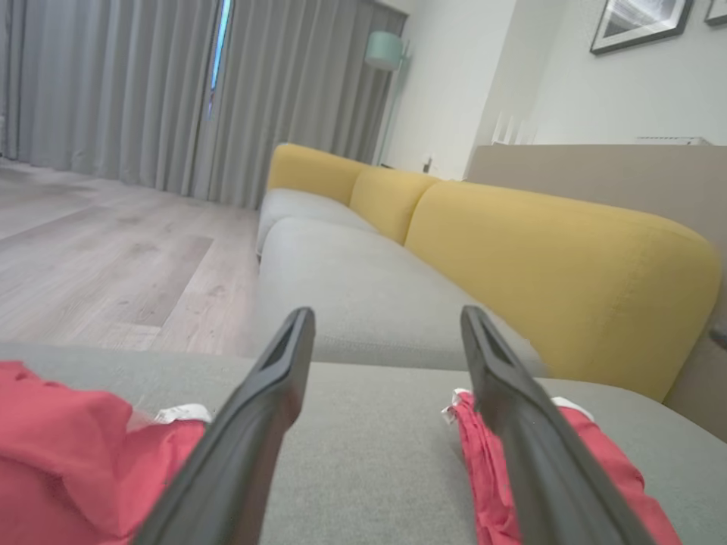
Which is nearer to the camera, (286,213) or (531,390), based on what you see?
(531,390)

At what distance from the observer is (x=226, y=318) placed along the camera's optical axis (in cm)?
129.2

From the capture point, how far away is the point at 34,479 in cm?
16.3

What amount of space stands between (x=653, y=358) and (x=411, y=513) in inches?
30.52

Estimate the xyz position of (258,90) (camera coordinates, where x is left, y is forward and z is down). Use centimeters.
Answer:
(88.6, 325.2, -154.9)

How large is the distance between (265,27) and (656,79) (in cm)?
295.8

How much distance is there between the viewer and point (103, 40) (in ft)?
9.510

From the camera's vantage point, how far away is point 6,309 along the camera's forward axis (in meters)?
1.018

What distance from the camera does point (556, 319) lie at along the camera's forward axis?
2.630 ft

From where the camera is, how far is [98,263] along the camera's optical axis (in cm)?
148.2

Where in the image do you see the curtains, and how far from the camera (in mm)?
(126,91), 3027 mm

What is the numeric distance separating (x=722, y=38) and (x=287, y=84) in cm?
298.6

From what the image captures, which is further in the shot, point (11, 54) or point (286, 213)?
point (11, 54)

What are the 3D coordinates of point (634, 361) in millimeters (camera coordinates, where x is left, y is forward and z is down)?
(-573, 731, 188)

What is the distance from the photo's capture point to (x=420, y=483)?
0.271 m

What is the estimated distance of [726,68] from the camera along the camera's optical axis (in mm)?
1018

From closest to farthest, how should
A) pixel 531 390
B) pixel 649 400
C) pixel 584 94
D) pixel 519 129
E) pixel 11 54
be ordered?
pixel 531 390 < pixel 649 400 < pixel 584 94 < pixel 519 129 < pixel 11 54

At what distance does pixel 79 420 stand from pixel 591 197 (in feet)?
4.417
